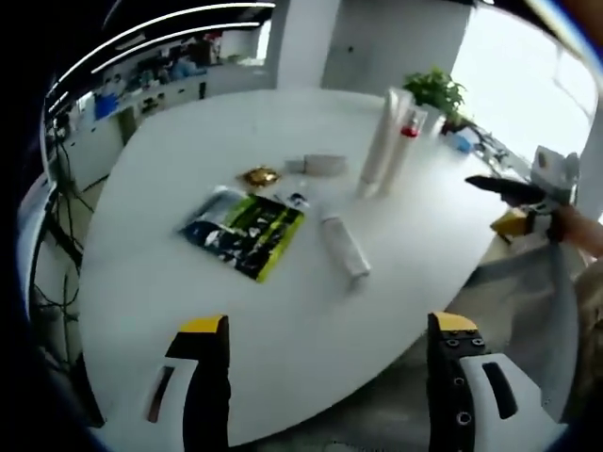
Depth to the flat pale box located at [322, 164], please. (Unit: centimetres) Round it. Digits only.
35
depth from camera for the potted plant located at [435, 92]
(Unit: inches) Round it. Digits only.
26
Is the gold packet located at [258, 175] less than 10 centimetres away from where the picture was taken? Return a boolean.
false
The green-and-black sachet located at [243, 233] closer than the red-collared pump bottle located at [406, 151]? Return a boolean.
true
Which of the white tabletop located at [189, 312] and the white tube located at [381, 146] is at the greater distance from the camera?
white tube
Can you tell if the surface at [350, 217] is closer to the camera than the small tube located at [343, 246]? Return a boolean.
false
